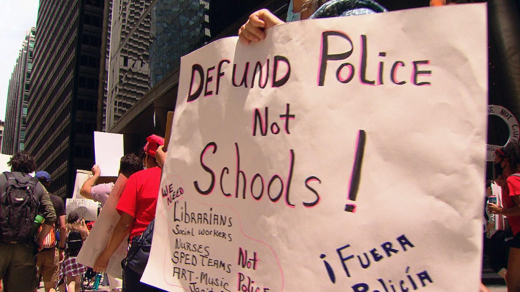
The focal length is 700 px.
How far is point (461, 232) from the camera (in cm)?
309.6
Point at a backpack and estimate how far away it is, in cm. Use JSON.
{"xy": [139, 250], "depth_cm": 441.4}
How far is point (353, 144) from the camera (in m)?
3.257
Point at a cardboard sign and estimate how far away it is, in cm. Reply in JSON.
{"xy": [105, 234], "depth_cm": 474.8}
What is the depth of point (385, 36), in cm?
329.1
